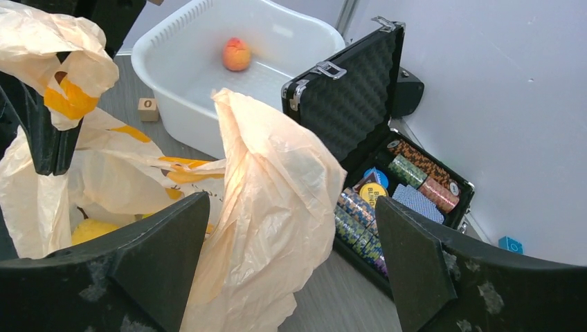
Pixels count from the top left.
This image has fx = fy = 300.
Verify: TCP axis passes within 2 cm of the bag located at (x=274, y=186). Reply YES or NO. YES
